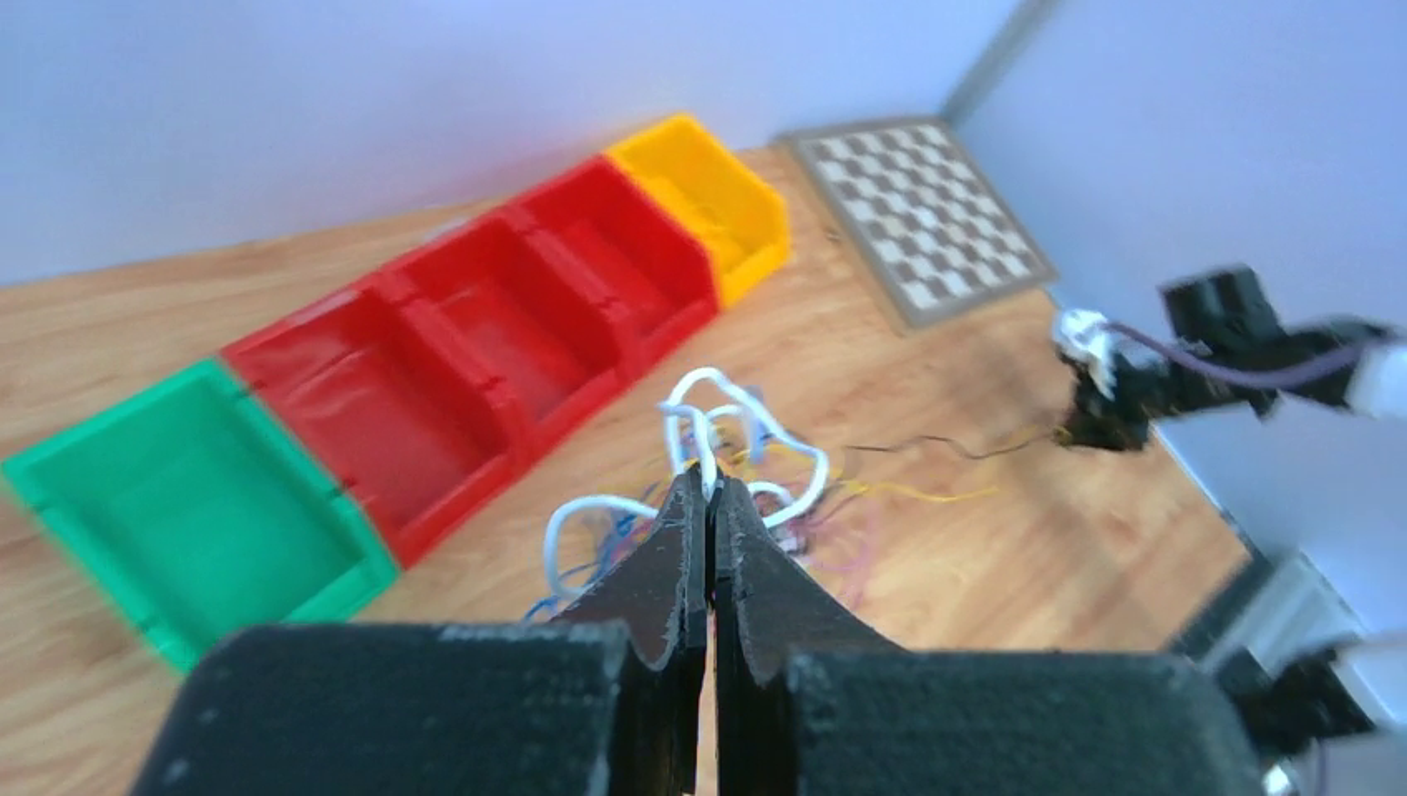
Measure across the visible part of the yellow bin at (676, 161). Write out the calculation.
Actual size ≈ 18.5 cm
Opposite edges: (656, 125), (769, 275)
Apparent size = √((769 - 656)² + (275 - 125)²) = 188 px
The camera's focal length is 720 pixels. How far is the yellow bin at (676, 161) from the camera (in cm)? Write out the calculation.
Depth = focal length · actual size / apparent size = 720 · 18.5 / 188 = 70.9 cm
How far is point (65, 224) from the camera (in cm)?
49.1
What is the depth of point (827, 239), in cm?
83.5
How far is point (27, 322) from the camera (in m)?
0.500
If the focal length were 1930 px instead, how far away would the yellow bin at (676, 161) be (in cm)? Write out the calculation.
Depth = focal length · actual size / apparent size = 1930 · 18.5 / 188 = 189.9 cm
